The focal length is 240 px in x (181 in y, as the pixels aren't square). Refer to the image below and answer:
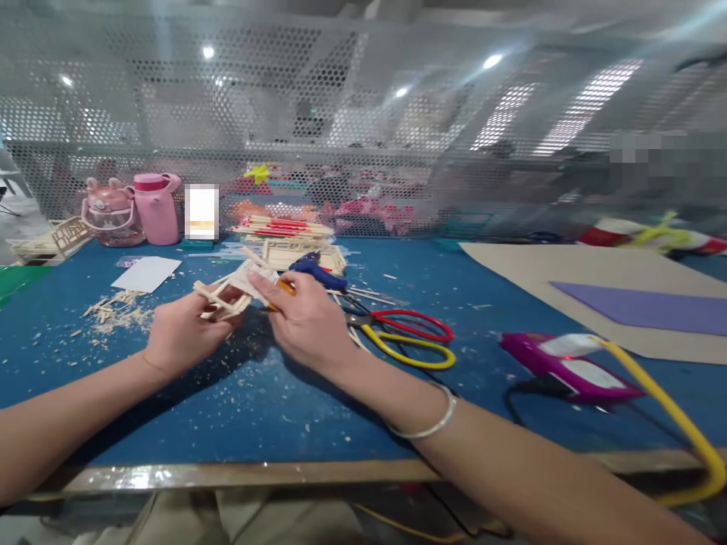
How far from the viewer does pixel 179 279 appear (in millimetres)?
355

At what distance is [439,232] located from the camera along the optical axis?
854 mm

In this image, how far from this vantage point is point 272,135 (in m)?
0.473

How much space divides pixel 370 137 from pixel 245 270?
50.3 centimetres

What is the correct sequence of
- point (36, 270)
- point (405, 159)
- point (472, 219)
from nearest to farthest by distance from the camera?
point (36, 270), point (405, 159), point (472, 219)

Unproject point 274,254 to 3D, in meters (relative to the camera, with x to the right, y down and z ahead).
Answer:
(-0.172, -0.051, 0.499)

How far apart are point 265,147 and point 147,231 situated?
36.0cm

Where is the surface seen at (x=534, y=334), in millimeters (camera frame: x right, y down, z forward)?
(201, 109, 466)

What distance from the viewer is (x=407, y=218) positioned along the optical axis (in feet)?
2.797

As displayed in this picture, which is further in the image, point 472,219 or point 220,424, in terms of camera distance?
point 472,219

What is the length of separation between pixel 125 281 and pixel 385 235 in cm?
67.4

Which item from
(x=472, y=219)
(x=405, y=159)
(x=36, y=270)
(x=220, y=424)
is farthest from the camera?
(x=472, y=219)

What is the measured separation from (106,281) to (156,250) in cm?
16.7

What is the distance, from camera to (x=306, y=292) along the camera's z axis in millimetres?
248

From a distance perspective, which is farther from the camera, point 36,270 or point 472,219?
point 472,219

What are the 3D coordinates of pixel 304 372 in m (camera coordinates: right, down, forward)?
(-0.063, 0.156, 0.288)

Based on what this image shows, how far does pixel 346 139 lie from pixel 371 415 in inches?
24.28

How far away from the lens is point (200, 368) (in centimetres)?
23.4

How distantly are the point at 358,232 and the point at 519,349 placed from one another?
44.4cm

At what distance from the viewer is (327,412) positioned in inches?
10.18

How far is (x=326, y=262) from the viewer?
1.772 ft

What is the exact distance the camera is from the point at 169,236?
439 millimetres
